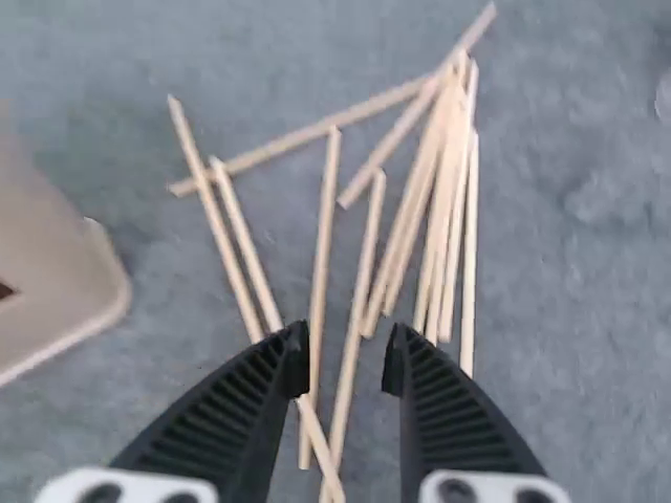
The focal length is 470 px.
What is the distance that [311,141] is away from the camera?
0.292 meters

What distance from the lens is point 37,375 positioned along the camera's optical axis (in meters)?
0.233

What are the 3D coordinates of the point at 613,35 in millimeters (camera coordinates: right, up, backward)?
(185, 150, -327)

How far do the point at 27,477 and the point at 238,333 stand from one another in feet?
0.366

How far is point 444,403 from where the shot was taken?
9.6 centimetres

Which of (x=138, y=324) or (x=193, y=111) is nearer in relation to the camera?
(x=138, y=324)

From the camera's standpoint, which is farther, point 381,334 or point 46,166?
point 46,166

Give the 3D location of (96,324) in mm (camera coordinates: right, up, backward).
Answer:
(-127, -37, -243)

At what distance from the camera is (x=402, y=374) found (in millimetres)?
113

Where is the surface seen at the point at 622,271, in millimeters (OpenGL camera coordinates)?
(145, -10, -248)

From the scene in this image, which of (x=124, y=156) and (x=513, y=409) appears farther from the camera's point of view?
(x=124, y=156)

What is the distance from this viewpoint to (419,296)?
9.50 inches

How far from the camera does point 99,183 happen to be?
0.923 ft

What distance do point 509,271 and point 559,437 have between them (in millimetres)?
82

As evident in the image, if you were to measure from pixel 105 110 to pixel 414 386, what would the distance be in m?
0.294

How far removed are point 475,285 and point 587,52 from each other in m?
0.193

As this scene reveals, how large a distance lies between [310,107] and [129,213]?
0.128 metres

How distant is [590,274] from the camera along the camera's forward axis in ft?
0.814

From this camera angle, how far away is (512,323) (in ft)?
0.780

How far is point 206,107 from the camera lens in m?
0.306

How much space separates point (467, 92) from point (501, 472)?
26.9 cm
